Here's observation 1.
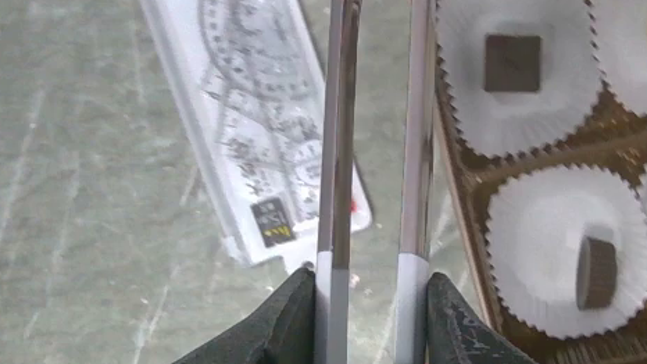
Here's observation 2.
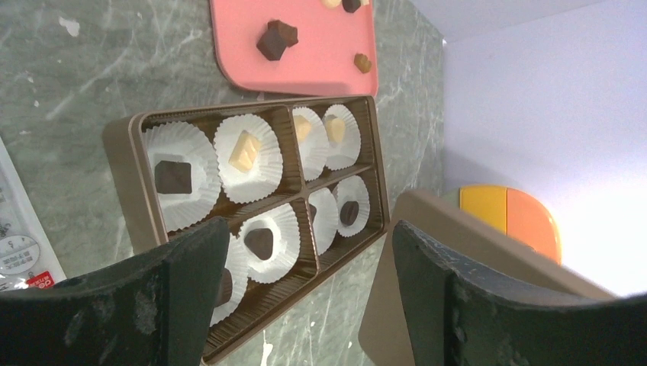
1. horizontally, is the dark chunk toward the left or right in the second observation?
Left
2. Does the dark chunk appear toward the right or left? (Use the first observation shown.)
Right
